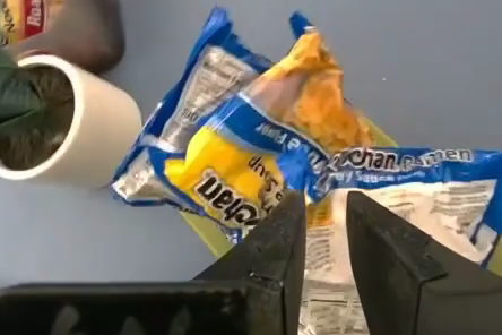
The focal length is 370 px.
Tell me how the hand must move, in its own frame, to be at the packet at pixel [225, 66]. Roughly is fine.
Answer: Left 0.04 m, then up 0.03 m, then forward 0.09 m.
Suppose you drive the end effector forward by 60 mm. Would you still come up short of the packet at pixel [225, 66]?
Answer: Yep.
